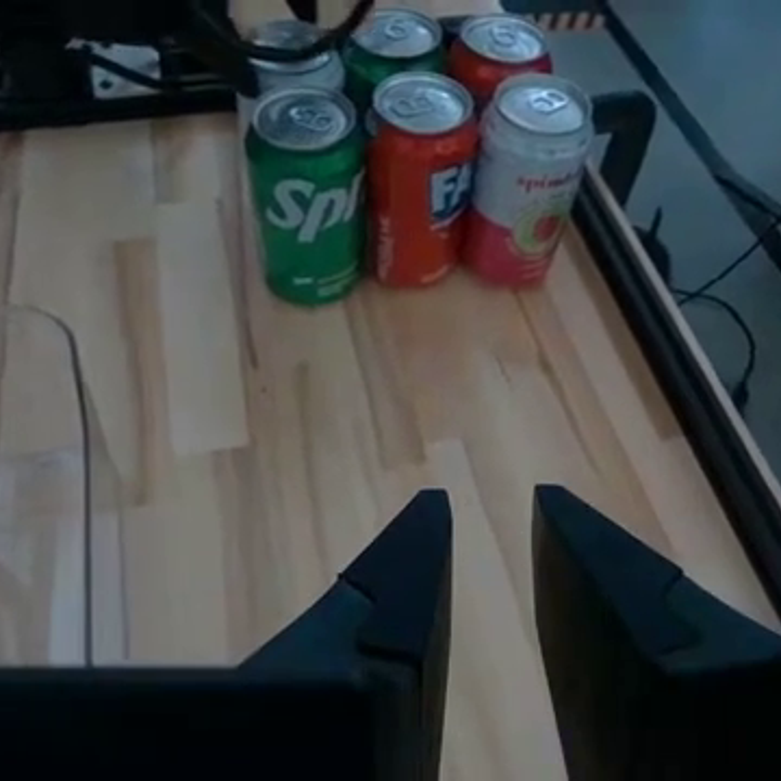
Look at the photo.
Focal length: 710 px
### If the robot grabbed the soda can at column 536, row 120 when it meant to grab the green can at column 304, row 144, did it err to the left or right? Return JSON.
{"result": "right"}

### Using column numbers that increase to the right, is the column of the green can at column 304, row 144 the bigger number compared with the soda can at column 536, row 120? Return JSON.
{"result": "no"}

